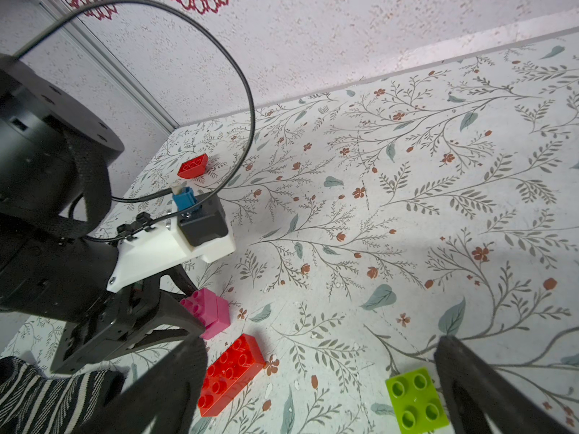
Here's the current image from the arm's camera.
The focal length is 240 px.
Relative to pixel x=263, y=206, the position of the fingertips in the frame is lower.
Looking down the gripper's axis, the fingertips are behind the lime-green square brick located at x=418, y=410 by 2.8 centimeters.
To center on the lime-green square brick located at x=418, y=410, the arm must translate right.
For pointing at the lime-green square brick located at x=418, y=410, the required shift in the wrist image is down.
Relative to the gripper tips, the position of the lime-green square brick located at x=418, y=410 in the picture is lower.
